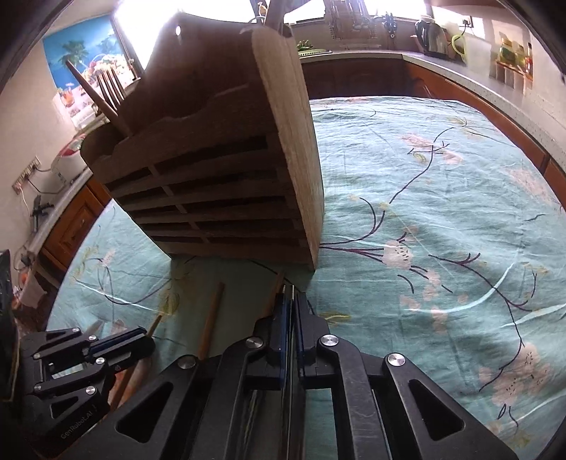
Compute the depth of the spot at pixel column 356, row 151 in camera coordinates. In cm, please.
around 21.8 centimetres

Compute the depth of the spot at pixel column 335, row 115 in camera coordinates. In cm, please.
around 29.2 centimetres

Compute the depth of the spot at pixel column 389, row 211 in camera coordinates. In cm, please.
around 15.8 centimetres

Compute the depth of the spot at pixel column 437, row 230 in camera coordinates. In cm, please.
around 13.5 centimetres

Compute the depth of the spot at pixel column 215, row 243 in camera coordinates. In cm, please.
around 14.8 centimetres

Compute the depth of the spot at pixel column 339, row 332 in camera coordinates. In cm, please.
around 11.5 centimetres

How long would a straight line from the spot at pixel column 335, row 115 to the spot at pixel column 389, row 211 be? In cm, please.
around 22.0 centimetres

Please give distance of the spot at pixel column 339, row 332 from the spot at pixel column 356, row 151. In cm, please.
around 18.9 centimetres

